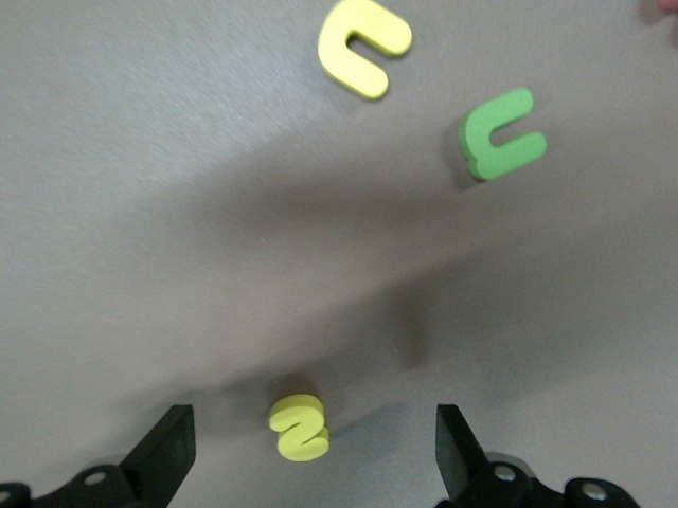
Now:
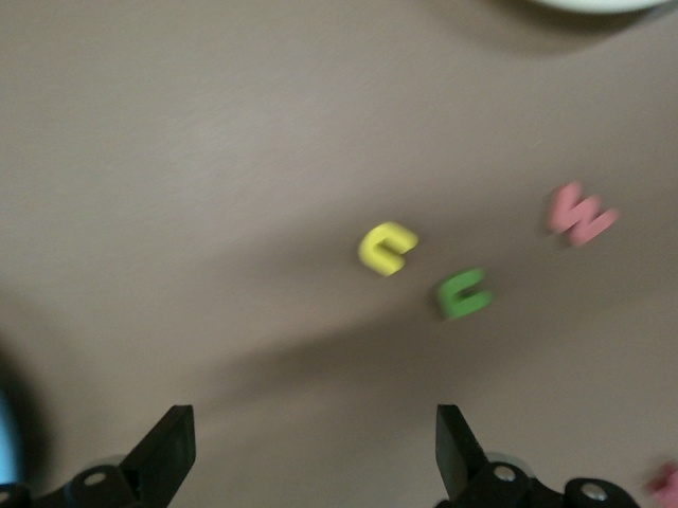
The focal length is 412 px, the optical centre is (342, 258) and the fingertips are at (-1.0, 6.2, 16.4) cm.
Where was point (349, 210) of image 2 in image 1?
out of view
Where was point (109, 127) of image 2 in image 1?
out of view
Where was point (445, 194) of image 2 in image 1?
out of view
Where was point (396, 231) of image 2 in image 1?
[373, 11]
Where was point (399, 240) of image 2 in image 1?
[381, 30]
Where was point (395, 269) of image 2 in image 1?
[384, 86]
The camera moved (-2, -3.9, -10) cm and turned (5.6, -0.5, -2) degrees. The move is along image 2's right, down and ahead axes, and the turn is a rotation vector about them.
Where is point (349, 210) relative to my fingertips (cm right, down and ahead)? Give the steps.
Same point in image 1: out of view, so can't triangulate
Depth ≈ 22.6 cm
Right of the camera = (x − centre x) × depth / focal length = (349 − 342) × 22.6 / 412 = 0.4 cm
Down from the camera = (y − centre y) × depth / focal length = (210 − 258) × 22.6 / 412 = -2.6 cm
Offset = (right, down, depth) − fingertips = (0.4, -2.6, 22.6) − (-1.0, 6.2, 16.4) = (1.4, -8.8, 6.2) cm
Between the fingers? no
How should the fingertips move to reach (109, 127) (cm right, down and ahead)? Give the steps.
Same point in image 1: out of view, so can't triangulate
Depth ≈ 21.2 cm
Right of the camera = (x − centre x) × depth / focal length = (109 − 342) × 21.2 / 412 = -12.0 cm
Down from the camera = (y − centre y) × depth / focal length = (127 − 258) × 21.2 / 412 = -6.7 cm
Offset = (right, down, depth) − fingertips = (-12.0, -6.7, 21.2) − (-1.0, 6.2, 16.4) = (-11.0, -12.9, 4.8) cm
Between the fingers? no
